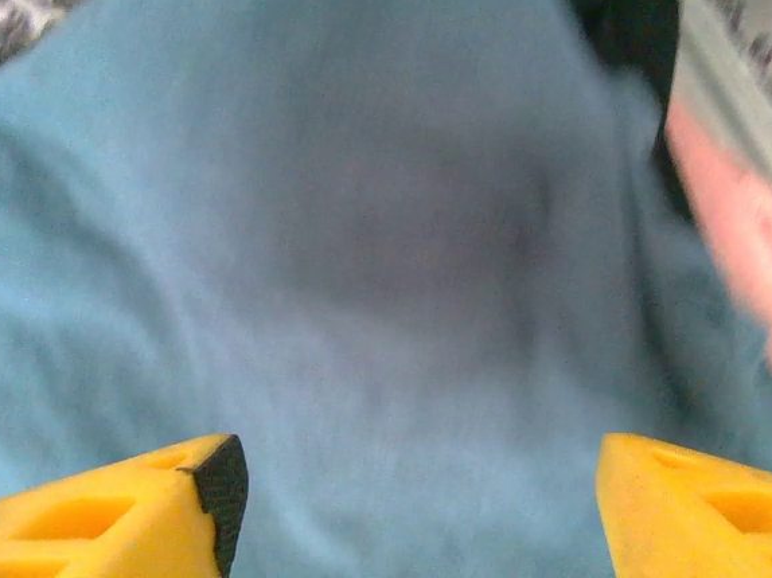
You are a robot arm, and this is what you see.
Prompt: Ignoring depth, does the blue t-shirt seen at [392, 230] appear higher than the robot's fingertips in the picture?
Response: yes

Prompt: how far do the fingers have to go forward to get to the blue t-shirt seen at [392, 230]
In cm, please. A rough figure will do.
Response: 8 cm

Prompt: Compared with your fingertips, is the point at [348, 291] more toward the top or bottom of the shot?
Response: top

